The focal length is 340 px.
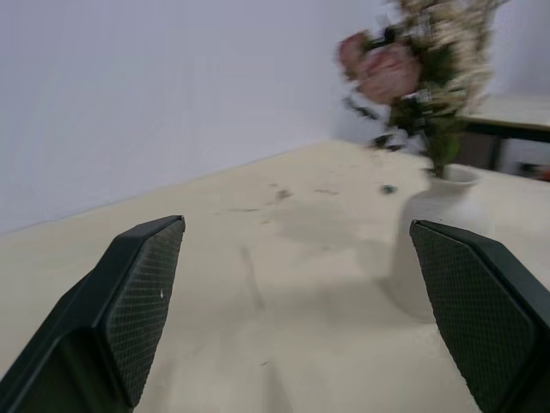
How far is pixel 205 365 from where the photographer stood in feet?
0.852

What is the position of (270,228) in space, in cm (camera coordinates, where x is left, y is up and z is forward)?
(0.6, -2.8, 46.1)

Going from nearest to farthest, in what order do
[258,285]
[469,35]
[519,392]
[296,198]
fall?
[519,392], [469,35], [258,285], [296,198]

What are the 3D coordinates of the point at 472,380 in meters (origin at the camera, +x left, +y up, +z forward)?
(-0.042, -0.037, 0.072)

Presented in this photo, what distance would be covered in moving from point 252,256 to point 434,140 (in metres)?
0.230

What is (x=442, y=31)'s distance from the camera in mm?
236

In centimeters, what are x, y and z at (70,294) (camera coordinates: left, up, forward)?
(3.8, -1.6, 6.3)

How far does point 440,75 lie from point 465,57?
0.065 feet

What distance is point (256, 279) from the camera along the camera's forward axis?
0.360 m

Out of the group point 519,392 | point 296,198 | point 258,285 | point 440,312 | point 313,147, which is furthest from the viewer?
point 313,147

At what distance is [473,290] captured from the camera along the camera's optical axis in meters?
0.073

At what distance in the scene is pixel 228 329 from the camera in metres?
0.294

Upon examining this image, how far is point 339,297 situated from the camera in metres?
0.332

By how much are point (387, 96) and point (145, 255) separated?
24.8 cm

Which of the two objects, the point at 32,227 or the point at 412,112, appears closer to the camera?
the point at 412,112

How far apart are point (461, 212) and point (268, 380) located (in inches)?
7.55

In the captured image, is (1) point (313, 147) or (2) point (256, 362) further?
(1) point (313, 147)

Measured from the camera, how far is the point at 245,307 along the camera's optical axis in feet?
1.049

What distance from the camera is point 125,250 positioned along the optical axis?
7.2 cm

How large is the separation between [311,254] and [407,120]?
7.59 inches

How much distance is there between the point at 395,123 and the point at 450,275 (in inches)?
8.59

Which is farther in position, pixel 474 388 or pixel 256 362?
pixel 256 362

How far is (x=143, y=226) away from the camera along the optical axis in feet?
0.284
